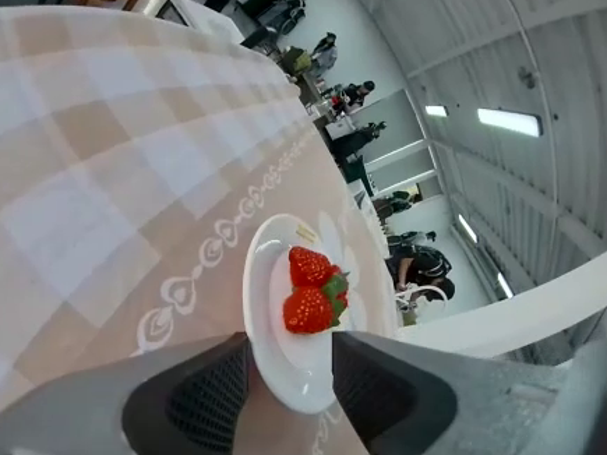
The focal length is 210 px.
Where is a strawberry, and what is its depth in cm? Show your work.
Location: (310, 291)
Opposite edges: (283, 310), (331, 310)
Size in pixels = 331 - 283 = 48 px
Physical size ≈ 3.2 cm
Distance = focal length × physical size / size in pixels = 210 × 3.2 / 48 = 14.0 cm
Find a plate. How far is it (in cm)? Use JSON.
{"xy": [272, 285], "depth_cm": 14.2}
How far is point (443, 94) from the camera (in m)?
3.23
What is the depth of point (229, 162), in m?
0.15
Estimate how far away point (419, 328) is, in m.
1.16
